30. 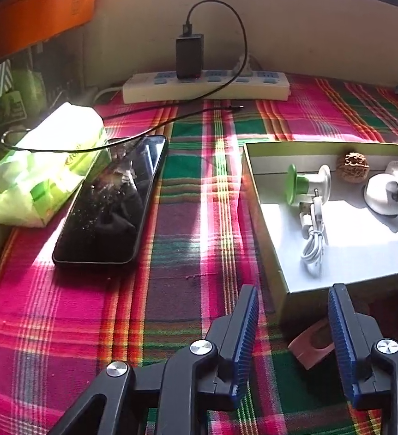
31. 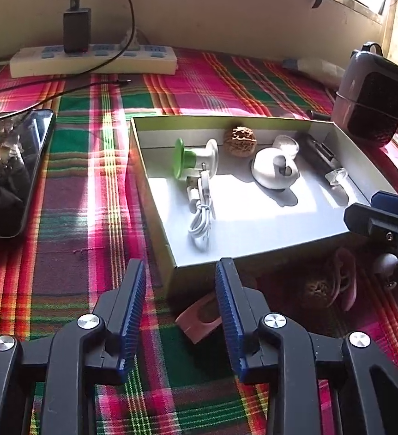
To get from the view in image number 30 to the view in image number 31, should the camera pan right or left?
right
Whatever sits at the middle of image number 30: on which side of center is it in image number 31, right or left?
left
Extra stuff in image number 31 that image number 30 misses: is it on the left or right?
right
